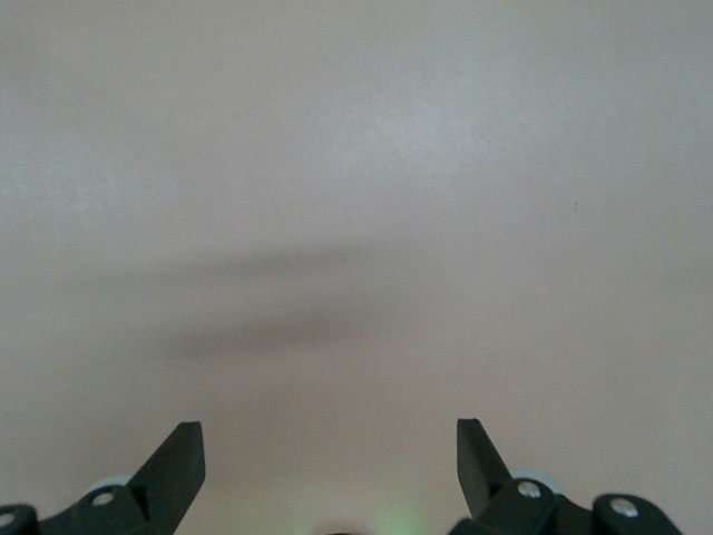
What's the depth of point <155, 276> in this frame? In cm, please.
61.4
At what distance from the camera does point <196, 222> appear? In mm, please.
598
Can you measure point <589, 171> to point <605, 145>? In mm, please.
38
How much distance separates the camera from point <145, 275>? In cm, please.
61.4
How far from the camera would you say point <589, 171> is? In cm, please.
57.8
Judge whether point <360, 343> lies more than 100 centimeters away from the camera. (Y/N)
N
